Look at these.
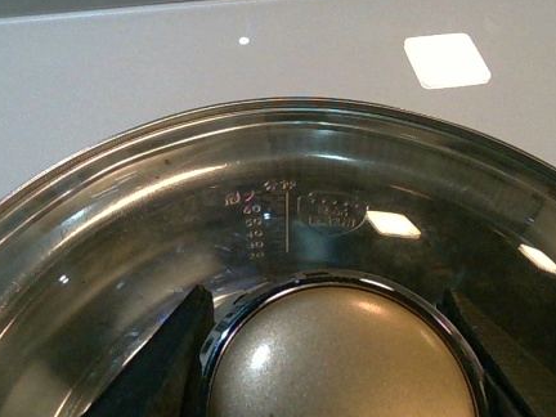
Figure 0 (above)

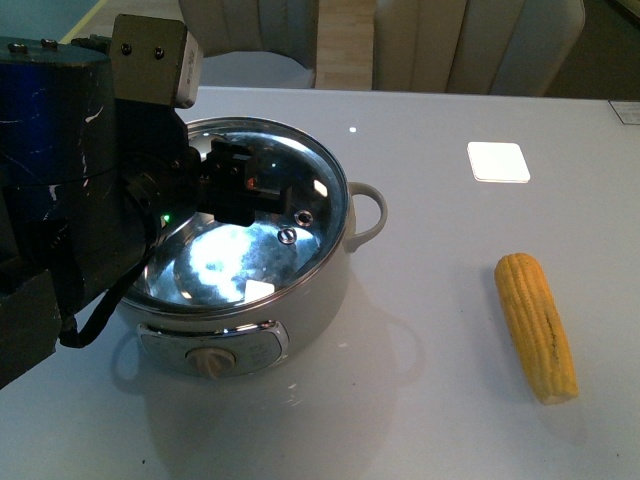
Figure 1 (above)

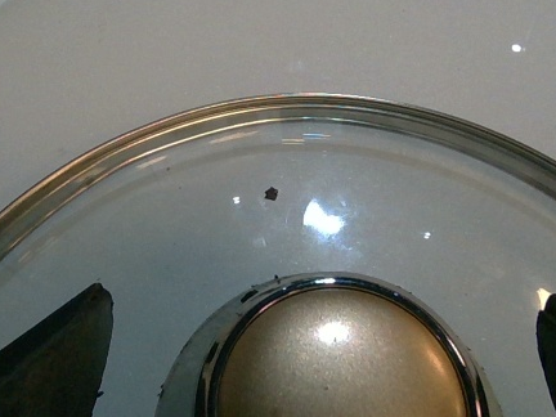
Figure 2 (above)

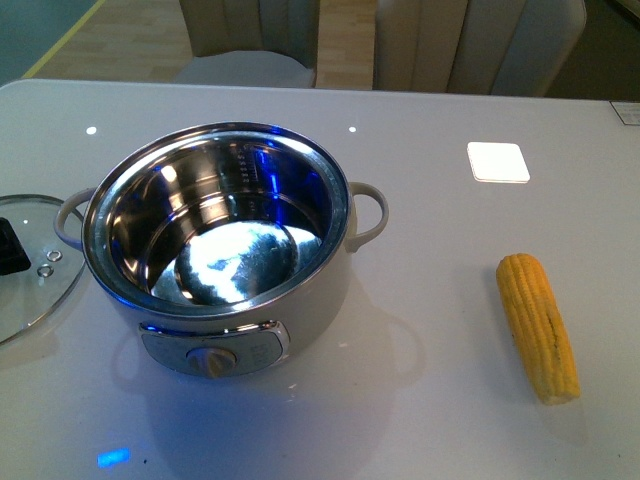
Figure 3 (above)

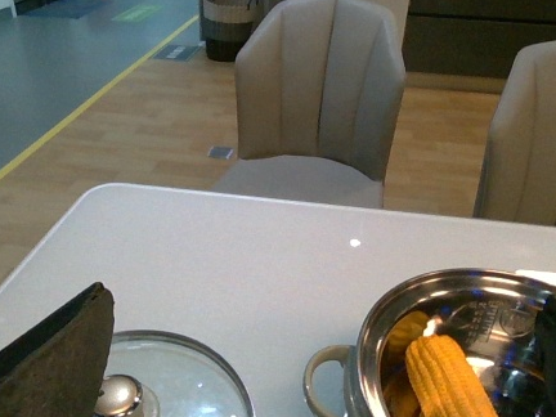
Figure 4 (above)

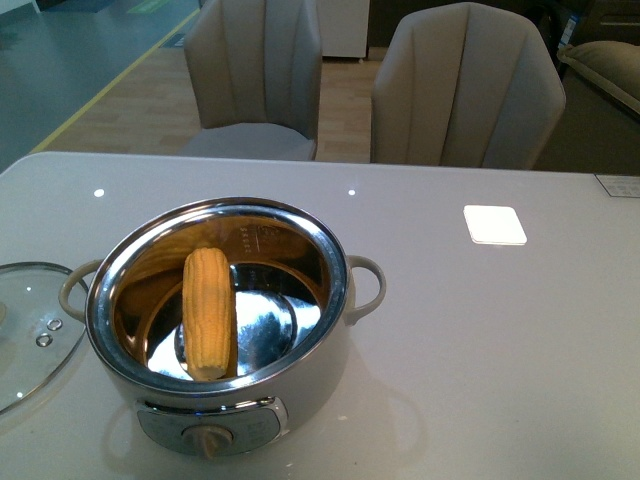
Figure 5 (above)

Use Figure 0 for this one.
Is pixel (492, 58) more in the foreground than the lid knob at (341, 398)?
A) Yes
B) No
B
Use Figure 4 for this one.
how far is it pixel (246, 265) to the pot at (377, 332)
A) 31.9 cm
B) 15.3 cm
A
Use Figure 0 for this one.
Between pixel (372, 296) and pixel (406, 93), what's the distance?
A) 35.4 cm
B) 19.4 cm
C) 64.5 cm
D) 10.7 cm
A
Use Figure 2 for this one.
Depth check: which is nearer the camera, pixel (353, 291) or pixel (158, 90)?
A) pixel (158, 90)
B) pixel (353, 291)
B
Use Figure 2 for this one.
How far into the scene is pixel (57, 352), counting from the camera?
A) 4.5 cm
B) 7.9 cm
B
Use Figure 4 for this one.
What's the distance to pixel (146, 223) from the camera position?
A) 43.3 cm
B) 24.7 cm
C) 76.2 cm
C
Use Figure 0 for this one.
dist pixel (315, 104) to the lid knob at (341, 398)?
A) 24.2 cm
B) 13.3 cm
B
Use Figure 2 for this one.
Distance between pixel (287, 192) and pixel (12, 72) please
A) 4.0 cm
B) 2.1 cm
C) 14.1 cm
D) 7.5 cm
C
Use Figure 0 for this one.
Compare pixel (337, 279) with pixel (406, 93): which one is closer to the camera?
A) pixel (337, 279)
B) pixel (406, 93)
A
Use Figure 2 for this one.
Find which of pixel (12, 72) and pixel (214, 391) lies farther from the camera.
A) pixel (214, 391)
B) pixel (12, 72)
B
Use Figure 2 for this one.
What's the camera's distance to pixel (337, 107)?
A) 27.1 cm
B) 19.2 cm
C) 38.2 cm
B
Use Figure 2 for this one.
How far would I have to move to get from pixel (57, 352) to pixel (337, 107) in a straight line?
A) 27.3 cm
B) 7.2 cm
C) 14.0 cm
C
